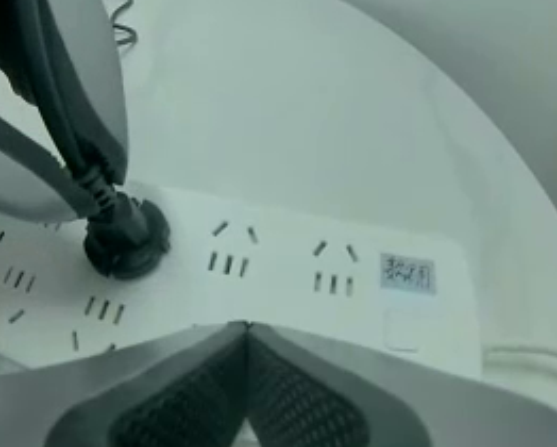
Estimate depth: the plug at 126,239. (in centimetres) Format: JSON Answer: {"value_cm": 12.1}
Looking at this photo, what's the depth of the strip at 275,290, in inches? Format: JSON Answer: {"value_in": 5.3}
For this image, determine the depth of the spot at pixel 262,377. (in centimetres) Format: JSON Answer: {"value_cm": 9.9}
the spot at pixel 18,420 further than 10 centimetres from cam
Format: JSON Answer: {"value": false}
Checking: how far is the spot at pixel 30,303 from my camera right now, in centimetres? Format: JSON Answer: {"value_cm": 11.5}
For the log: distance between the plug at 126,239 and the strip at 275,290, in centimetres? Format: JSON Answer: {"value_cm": 6.4}
